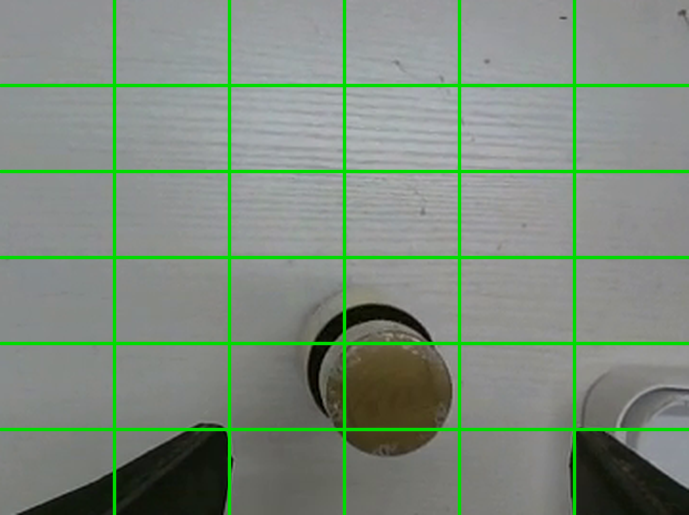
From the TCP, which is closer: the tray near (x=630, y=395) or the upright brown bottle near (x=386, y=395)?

the upright brown bottle

